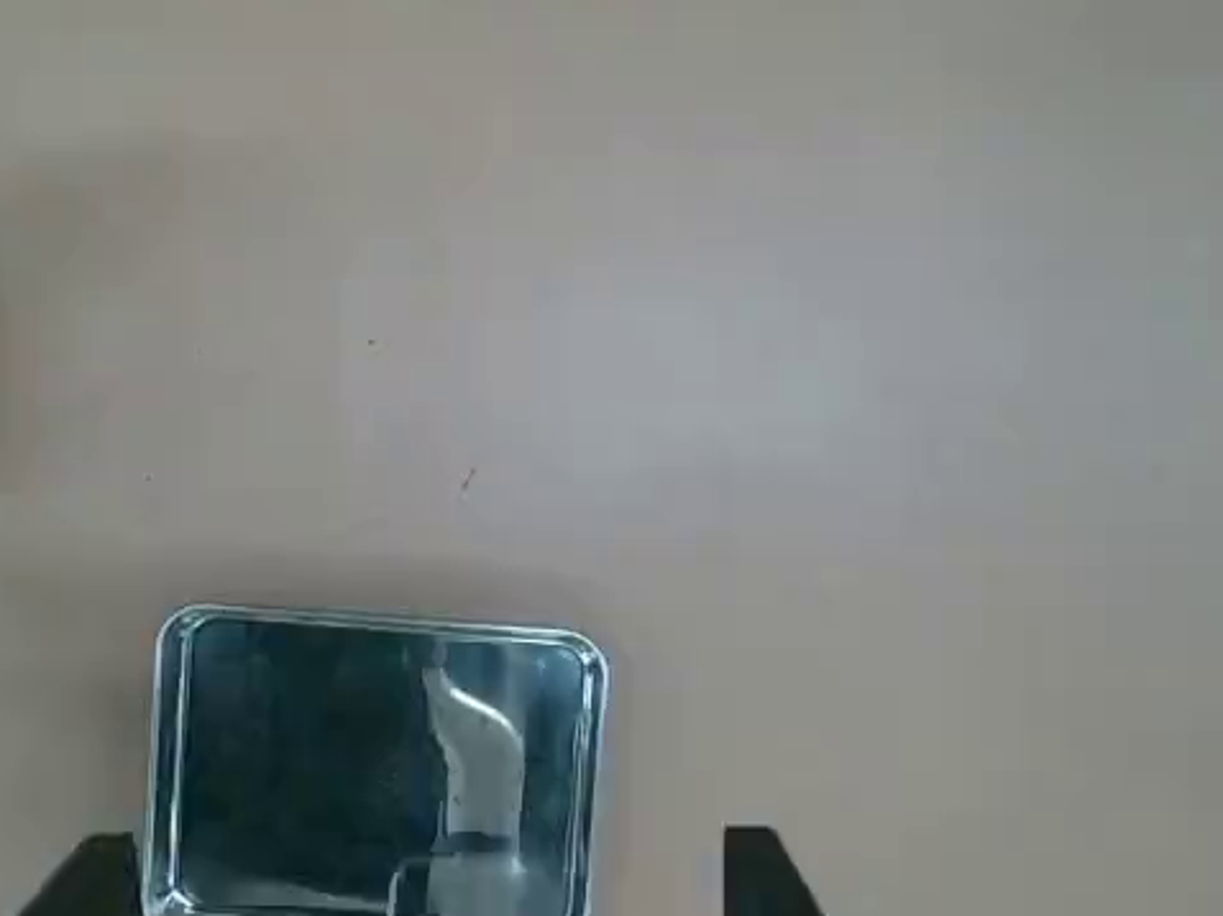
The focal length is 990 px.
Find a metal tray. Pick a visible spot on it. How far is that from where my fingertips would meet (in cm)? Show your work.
Where the fingertips would meet: at (440, 835), depth ≈ 15.6 cm
Metal tray: at (374, 779), depth ≈ 58.6 cm
Forward = object depth - fingertip depth = 58.6 - 15.6 = 43.0 cm
Right of the fingertips ≈ -6.2 cm
Down from the fingertips ≈ 11.8 cm
Distance = sqrt(forward^2 + right^2 + down^2) = sqrt(43.0^2 + (-6.2)^2 + 11.8^2) = 45.0 cm
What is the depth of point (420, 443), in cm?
58.9
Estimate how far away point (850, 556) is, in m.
0.583
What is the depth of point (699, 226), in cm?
58.0
